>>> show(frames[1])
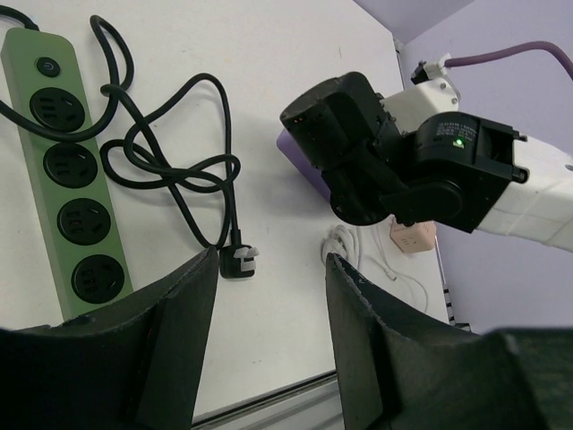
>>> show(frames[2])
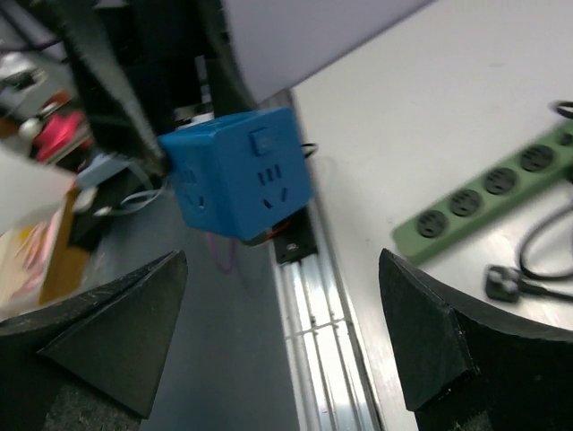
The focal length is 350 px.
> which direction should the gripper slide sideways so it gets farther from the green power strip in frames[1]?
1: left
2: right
2: right
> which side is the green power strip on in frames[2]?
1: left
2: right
2: right
